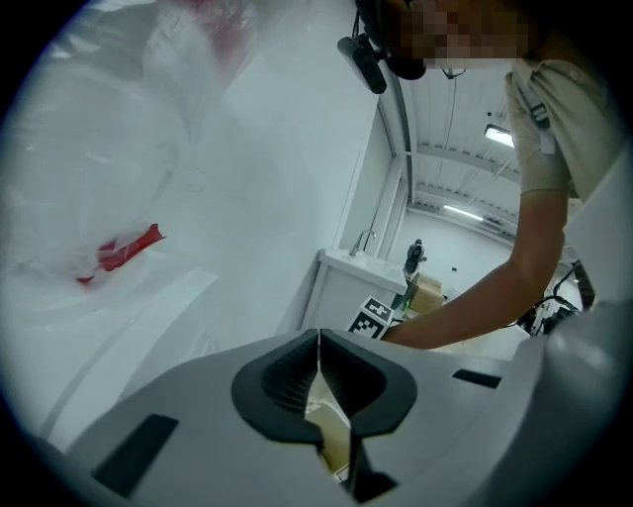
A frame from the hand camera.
Figure out the depth difference between the surface at (339, 296) and the closer surface at (260, 201)
Give it in cm.

The surface at (339, 296) is 40.3cm farther back.

Distance from the surface at (339, 296) to the surface at (358, 231) in cm?

Around 155.3cm.

Check whether the distance from the camera to the surface at (310, 325) exceeds 260cm. Reply YES or NO.

NO.

